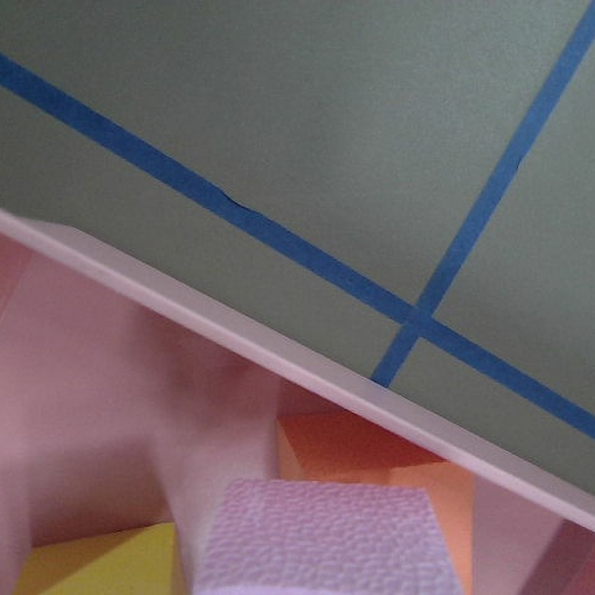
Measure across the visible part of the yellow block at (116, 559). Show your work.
True span ≈ 6.3 cm
Edges: (27, 559), (177, 559)
Apparent span = 177 - 27 = 150 px
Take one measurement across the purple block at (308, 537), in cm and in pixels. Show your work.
True span ≈ 4.8 cm
Edges: (210, 537), (441, 537)
Apparent span = 441 - 210 = 231 px
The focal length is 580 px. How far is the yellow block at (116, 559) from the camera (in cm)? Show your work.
Depth = focal length · true span / apparent span = 580 · 6.3 / 150 = 24.4 cm
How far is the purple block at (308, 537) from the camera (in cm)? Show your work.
Depth = focal length · true span / apparent span = 580 · 4.8 / 231 = 12.1 cm
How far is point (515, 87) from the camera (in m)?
0.244
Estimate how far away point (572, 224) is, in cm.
25.9
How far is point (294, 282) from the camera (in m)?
0.245
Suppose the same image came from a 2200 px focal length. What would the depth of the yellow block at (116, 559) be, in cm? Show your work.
Depth = focal length · true span / apparent span = 2200 · 6.3 / 150 = 92.4 cm
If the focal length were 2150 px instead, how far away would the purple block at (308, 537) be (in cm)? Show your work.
Depth = focal length · true span / apparent span = 2150 · 4.8 / 231 = 44.7 cm
